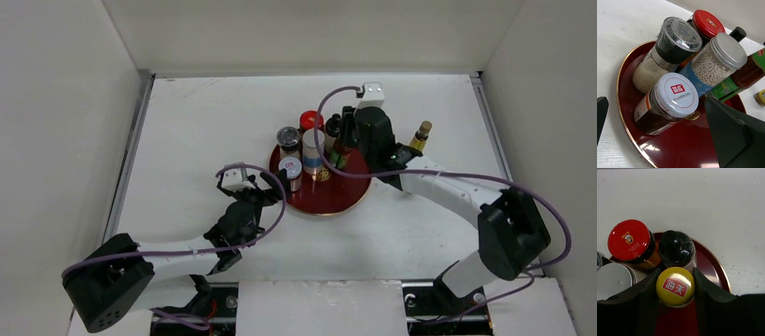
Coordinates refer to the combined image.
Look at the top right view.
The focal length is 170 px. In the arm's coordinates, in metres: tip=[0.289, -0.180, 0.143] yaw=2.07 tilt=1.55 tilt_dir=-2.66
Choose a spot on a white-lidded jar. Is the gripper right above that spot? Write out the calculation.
White-lidded jar: pixel (670, 96)
Where the gripper would land: (614, 142)
Gap right in the picture ≈ 0.035 m
Gap up in the picture ≈ 0.032 m
Picture right, in the arm's axes = (cos(yaw), sin(yaw)) = (cos(2.07), sin(2.07)) = (-0.479, 0.878)
Picture up, in the arm's axes = (-sin(yaw), cos(yaw)) = (-0.878, -0.479)
Move = gap right · picture right + gap up · picture up = 0.035 · (-0.479, 0.878) + 0.032 · (-0.878, -0.479) = (-0.045, 0.015) m
Goal = tip + move = (0.289, -0.180) + (-0.045, 0.015) = (0.244, -0.165) m
Length of the move = √((-0.045)² + 0.015²) = 0.047 m
Lined up (within 0.02 m)? 0.047 ≥ 0.02, so no
